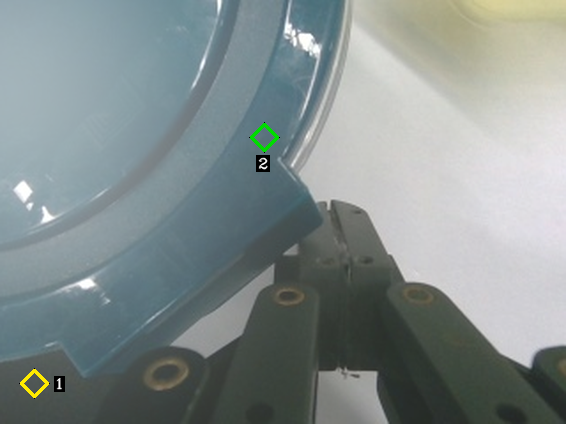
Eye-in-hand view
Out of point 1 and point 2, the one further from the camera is point 1.
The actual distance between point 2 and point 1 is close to 13 centimeters.
